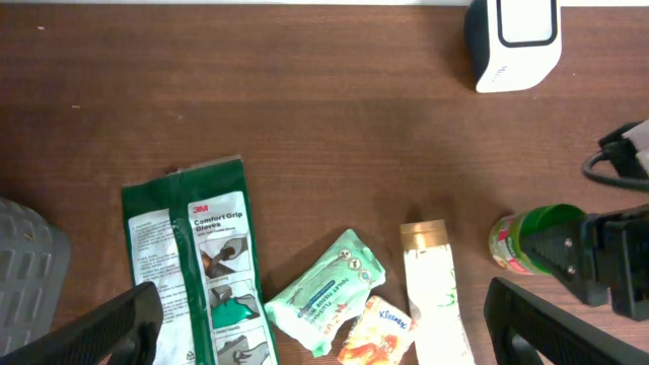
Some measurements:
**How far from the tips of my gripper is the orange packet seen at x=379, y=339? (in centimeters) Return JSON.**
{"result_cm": 26.9}

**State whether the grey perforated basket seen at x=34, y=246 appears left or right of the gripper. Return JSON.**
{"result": "left"}

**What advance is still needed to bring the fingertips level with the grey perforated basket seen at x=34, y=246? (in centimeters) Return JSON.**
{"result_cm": 17.0}

